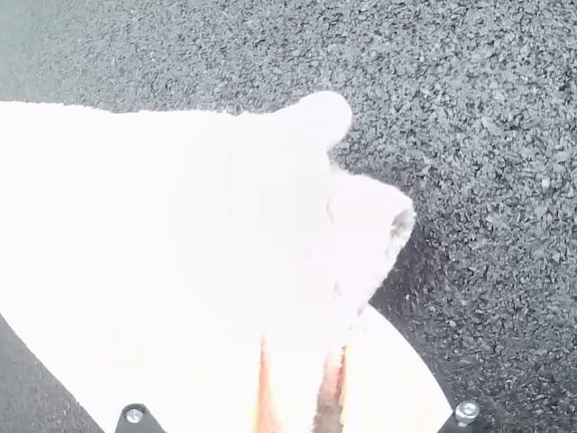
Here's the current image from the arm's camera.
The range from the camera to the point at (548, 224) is 3.5 in.
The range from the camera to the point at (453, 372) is 3.8 in.
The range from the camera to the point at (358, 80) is 4.7 in.
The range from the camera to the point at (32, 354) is 7.6 in.
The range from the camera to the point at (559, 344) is 3.3 in.
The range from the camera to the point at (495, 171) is 3.9 in.
